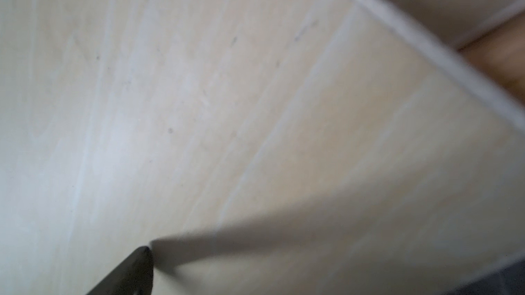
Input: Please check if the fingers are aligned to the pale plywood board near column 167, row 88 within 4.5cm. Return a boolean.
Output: false
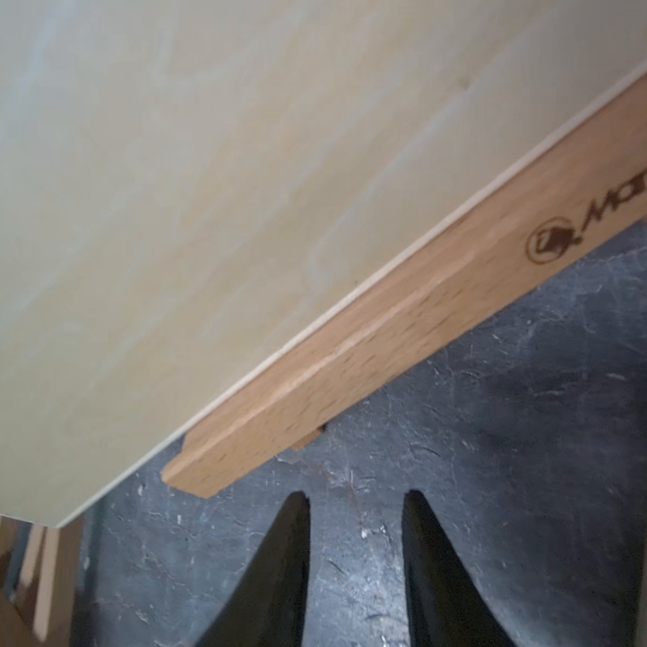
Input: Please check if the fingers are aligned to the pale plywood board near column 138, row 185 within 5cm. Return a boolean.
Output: false
